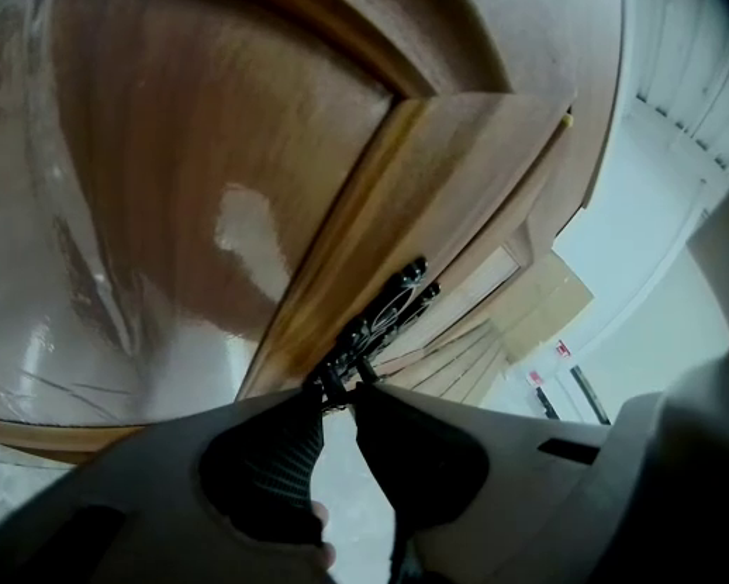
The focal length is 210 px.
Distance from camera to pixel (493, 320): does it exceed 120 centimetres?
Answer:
yes
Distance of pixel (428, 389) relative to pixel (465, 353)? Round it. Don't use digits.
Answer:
forty-nine centimetres
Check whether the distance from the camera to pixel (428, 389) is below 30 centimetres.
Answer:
no
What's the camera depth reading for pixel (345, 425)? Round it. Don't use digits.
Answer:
sixty-one centimetres
